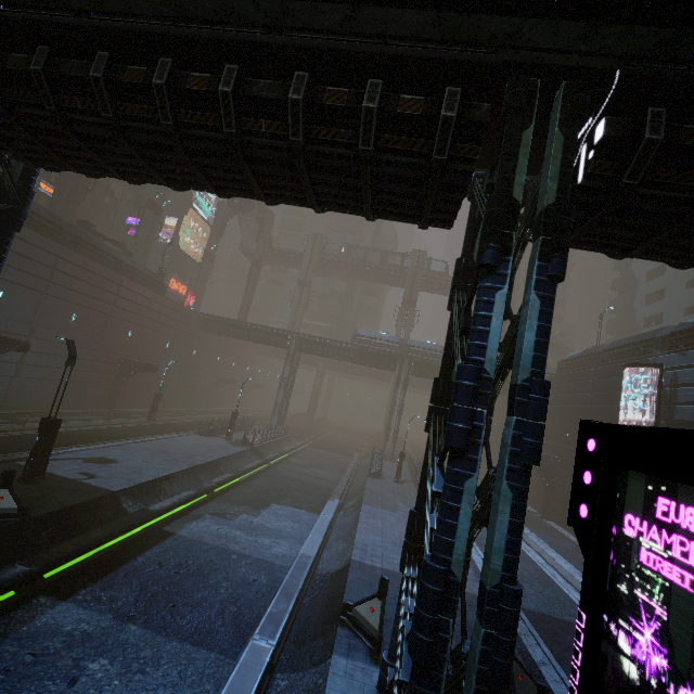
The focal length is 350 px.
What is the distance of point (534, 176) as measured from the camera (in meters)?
8.62

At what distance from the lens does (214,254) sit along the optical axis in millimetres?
52062

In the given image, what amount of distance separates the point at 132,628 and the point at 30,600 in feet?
9.28

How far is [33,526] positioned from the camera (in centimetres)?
1089

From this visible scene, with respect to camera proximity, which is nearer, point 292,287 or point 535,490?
point 535,490

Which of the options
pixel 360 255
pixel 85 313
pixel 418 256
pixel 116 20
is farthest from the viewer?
pixel 360 255

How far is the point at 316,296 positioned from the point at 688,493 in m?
67.6

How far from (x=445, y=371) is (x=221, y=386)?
50731 millimetres

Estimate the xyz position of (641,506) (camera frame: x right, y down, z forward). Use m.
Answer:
(2.34, 1.27, 2.76)

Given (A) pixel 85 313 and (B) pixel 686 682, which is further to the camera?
(A) pixel 85 313

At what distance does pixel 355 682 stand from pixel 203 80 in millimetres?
12454

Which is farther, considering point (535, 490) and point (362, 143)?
point (535, 490)

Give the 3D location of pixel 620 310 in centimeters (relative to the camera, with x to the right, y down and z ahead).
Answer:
(3760, -499, 4766)

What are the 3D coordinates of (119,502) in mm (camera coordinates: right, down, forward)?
(-9416, 6450, 14383)

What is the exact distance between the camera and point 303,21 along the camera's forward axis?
20.4ft

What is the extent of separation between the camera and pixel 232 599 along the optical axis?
35.8 ft

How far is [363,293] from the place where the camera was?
7088cm

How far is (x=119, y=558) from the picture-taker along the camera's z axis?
11.7m

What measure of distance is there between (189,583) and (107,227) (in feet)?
144

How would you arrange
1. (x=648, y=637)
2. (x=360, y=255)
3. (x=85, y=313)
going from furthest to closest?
(x=360, y=255) → (x=85, y=313) → (x=648, y=637)

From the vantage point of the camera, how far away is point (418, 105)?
235 inches

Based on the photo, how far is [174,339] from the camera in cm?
4006

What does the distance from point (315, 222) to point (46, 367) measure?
58.7 meters
